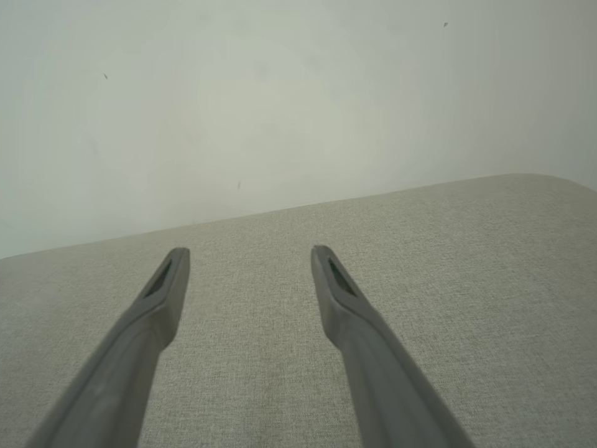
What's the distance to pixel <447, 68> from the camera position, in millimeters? 538
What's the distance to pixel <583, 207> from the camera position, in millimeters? 358
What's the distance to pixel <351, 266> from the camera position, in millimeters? 301
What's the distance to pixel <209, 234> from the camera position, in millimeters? 420
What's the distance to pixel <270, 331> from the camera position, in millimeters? 240
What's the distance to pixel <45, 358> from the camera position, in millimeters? 241
